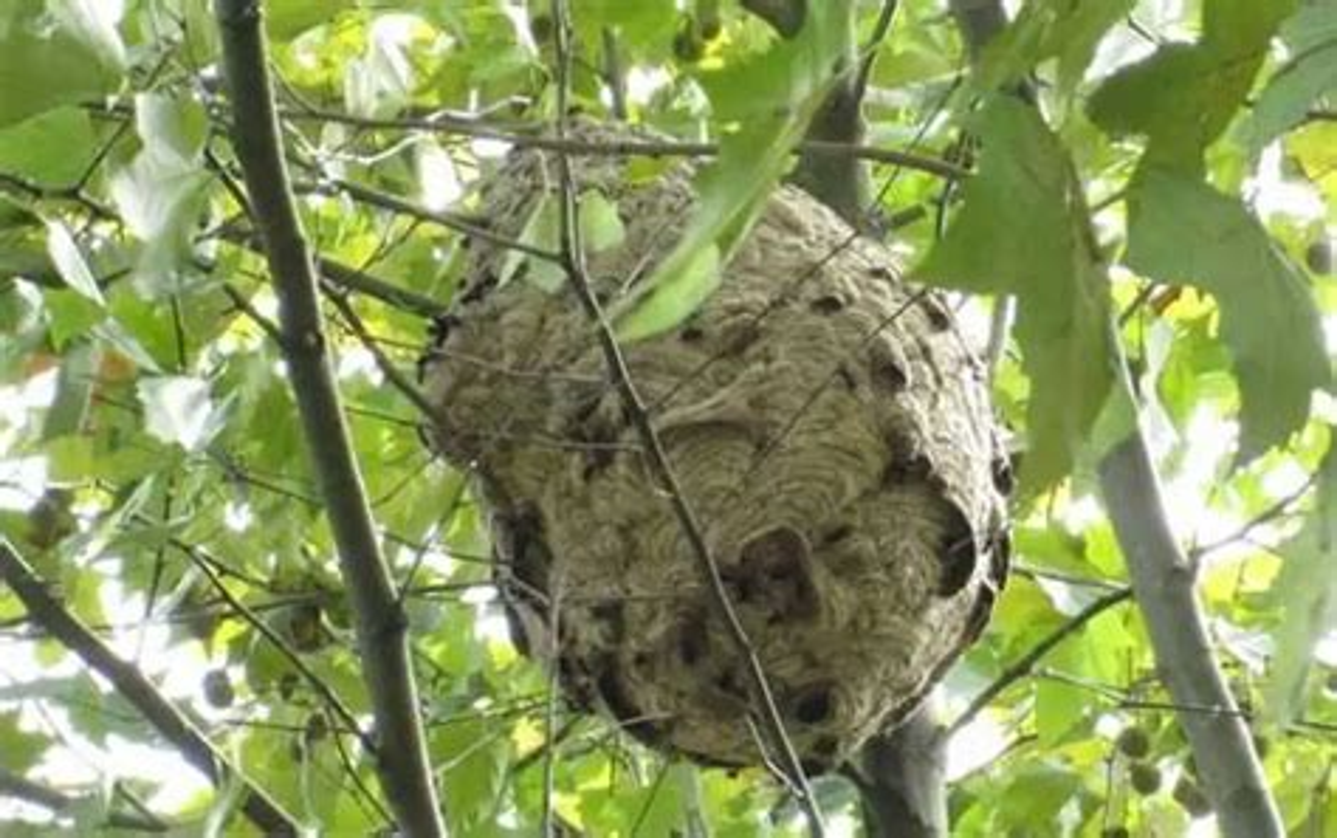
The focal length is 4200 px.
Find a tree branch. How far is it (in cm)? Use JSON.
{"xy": [630, 148], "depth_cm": 308.5}
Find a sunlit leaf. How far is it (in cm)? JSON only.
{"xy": [1042, 277], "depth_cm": 212.0}
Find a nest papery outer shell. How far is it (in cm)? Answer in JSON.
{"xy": [751, 450], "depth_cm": 344.8}
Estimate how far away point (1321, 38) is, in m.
2.188
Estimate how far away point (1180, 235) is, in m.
2.161
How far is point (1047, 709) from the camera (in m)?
4.420
